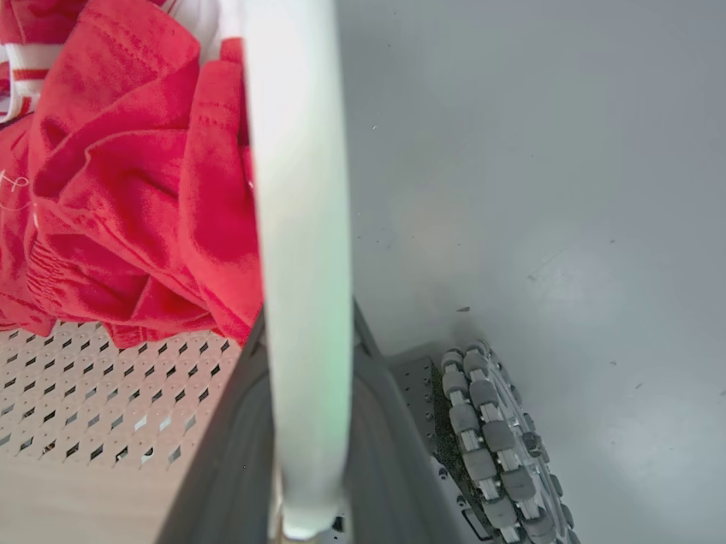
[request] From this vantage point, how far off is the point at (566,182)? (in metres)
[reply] 0.233 m.
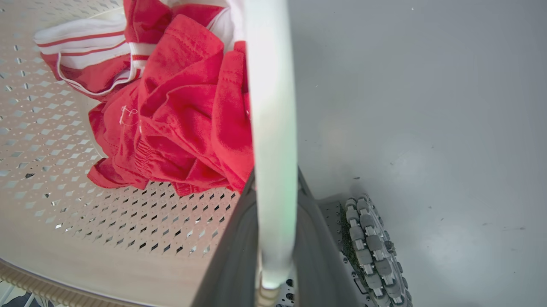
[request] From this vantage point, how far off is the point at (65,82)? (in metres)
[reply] 0.240 m.
